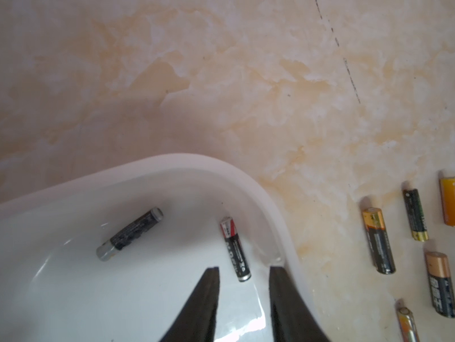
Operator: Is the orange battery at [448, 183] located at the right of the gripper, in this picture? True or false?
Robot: true
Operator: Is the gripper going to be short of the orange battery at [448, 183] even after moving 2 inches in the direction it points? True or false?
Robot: true
